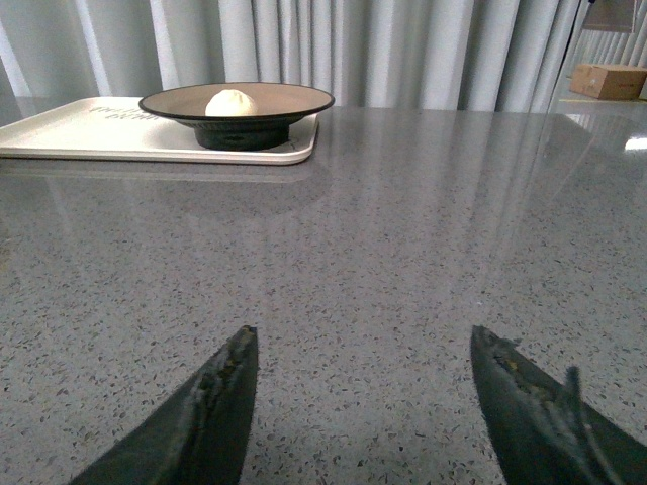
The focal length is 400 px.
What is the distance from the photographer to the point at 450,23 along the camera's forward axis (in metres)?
0.634

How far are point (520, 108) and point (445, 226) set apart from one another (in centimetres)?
51.1

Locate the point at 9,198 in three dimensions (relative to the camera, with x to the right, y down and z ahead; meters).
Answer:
(-0.278, -0.043, 0.352)

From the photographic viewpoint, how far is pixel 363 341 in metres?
0.202

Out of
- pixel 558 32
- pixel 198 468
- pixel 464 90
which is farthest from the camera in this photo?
pixel 464 90

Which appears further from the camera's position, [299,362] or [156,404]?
[299,362]

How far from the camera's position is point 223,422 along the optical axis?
0.257 feet

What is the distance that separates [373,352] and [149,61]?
0.725 m

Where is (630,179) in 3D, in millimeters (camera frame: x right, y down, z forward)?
(315, -70, 409)

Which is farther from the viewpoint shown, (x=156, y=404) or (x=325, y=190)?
(x=325, y=190)

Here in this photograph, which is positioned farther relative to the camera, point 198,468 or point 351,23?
point 351,23

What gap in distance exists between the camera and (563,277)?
10.05 inches

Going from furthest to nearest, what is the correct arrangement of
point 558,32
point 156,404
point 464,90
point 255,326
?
point 464,90
point 558,32
point 255,326
point 156,404

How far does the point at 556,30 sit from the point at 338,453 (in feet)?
2.394

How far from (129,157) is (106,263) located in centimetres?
21.3

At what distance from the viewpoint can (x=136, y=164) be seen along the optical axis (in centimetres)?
42.7

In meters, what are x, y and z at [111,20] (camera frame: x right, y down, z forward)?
(-0.352, -0.376, 0.661)

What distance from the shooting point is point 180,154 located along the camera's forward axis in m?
0.426

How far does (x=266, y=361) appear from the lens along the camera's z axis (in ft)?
0.622

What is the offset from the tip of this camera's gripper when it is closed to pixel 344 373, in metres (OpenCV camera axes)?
(0.001, 0.035, 0.083)

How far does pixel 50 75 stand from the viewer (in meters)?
0.739

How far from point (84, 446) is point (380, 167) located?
0.354 m

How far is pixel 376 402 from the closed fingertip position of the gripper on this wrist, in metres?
0.084

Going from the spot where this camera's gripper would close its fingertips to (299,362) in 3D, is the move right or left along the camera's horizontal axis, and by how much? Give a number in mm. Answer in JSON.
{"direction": "left", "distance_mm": 19}

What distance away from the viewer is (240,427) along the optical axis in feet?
0.293

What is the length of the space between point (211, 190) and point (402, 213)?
0.173 metres

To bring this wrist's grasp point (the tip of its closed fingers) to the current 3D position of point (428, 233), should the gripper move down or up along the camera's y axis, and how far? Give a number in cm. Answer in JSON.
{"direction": "up", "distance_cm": 3.3}
